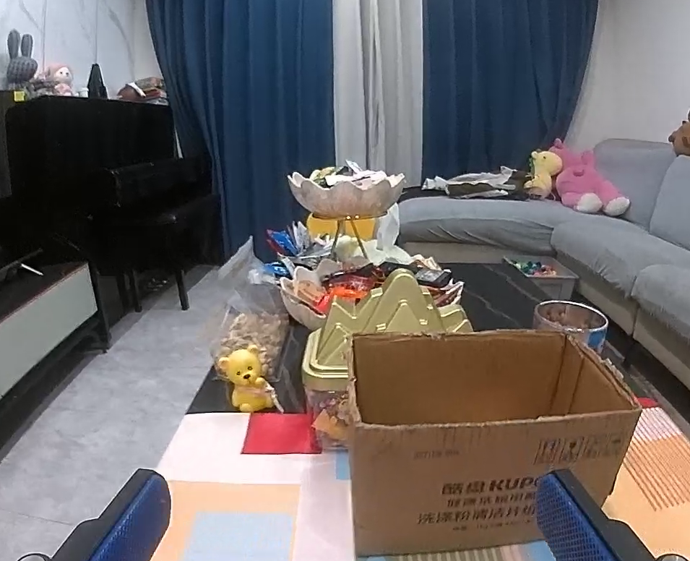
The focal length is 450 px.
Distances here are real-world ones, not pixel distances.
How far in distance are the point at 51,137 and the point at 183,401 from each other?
1.197 meters

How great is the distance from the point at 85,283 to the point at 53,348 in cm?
30.9

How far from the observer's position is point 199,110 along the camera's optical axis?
257.6 centimetres

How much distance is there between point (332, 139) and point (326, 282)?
2084mm

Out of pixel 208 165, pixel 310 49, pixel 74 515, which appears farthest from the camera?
pixel 208 165

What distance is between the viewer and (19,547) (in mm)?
688

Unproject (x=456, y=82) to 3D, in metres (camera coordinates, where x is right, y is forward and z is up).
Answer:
(0.687, 2.565, 1.277)

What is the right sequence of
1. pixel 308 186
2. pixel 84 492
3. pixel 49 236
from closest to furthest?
pixel 308 186, pixel 84 492, pixel 49 236

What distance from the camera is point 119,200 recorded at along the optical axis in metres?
1.555

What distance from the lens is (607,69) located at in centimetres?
248.1

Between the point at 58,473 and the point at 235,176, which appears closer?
the point at 58,473

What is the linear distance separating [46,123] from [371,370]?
1.718 m

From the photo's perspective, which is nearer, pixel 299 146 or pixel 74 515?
pixel 74 515

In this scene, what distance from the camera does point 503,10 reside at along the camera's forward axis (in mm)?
2392

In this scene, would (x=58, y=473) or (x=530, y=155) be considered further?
(x=530, y=155)

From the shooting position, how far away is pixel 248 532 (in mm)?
365

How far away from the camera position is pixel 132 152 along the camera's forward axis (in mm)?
2221

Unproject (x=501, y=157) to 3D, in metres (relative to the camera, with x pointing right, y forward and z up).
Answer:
(1.005, 2.699, 0.826)

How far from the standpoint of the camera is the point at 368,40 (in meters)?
2.470

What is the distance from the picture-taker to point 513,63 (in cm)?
251.3

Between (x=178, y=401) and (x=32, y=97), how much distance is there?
1.452 meters

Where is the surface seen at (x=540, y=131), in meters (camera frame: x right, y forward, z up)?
(1.263, 2.626, 1.017)

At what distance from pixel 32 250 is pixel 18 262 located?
0.478 feet
